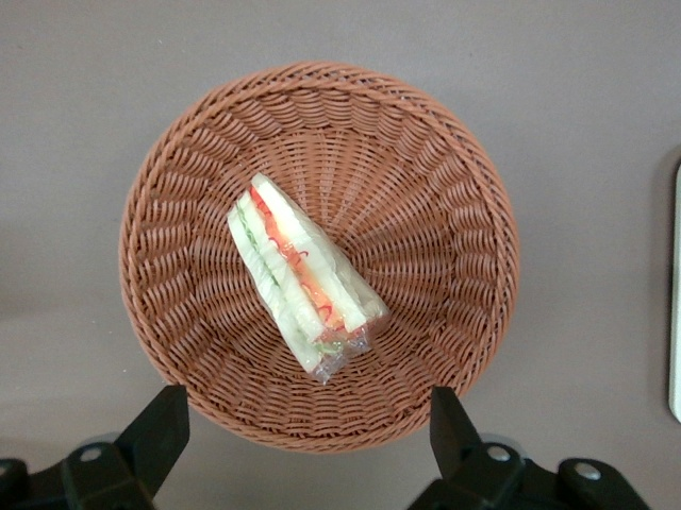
> To aim at the basket near (425, 266), where should the TCP go, across and up or down?
Options: right by 0.08 meters; up by 0.02 meters | left by 0.08 meters; up by 0.02 meters
right by 0.08 meters; up by 0.02 meters
> In the left-right direction, how far is the sandwich near (303, 276) from the fingers in meters?
Left by 0.01 meters
> what's the forward distance to the basket near (425, 266) from the fingertips along the tool axis
Options: 0.43 meters | 0.18 meters | 0.28 meters
0.18 meters
> What's the distance from my viewpoint to the sandwich near (303, 276)?
Options: 0.51 meters | 0.13 meters | 0.25 meters
0.25 meters
> How far is the sandwich near (303, 276) from the tool's pointing line, up or down, in the wrist camera image?
Options: down by 0.03 meters | up by 0.03 meters
up by 0.03 meters
